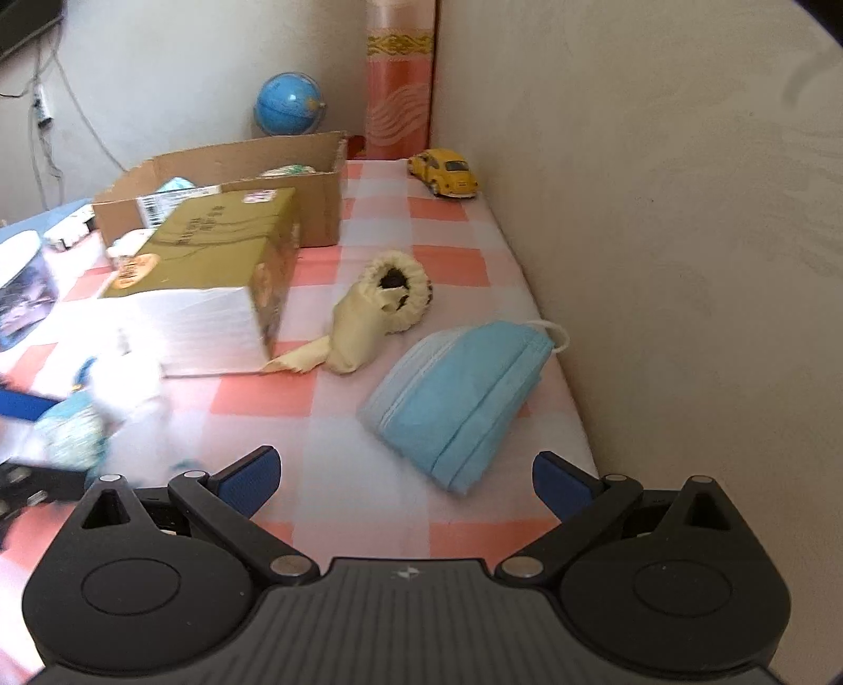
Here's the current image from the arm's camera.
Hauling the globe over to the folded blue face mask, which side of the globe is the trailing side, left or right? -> left
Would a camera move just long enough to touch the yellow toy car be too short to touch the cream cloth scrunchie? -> no
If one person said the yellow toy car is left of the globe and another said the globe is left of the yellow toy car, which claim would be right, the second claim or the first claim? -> the second claim
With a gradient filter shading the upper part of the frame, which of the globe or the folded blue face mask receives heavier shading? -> the globe
